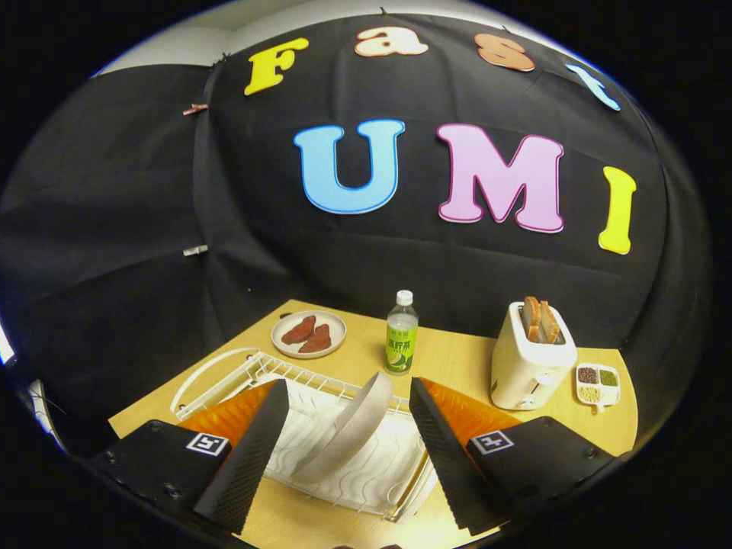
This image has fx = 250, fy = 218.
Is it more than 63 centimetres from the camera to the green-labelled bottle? No
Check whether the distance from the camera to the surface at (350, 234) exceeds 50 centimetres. Yes
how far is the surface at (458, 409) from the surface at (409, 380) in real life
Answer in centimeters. Roughly 42.2 centimetres
